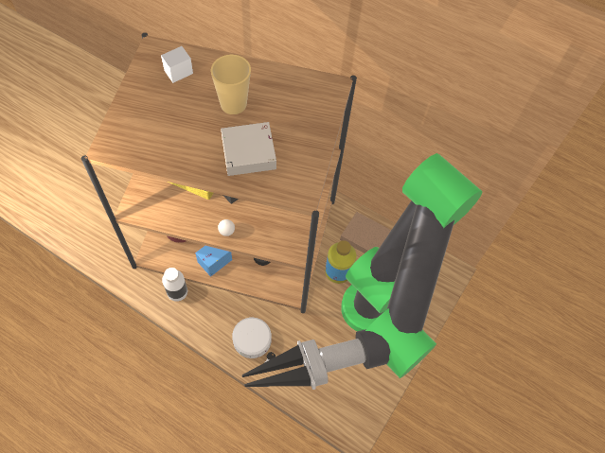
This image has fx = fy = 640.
Checking: how far is the box at pixel (x=248, y=148) from my camera right now (m)? Leave out the unit. 1.08
What's the camera depth reading for pixel (x=157, y=426) (m)? Leave out the unit. 2.09
does the bottle at pixel (x=339, y=261) exceed 0.73 m in distance from the camera
Write 1 for yes and 0 for no. 1
Would you say pixel (x=270, y=180) or pixel (x=158, y=331) is farther from the camera? pixel (x=158, y=331)
How far off is pixel (x=232, y=420) from whoever took this picture (m)? Leave out the unit. 2.11
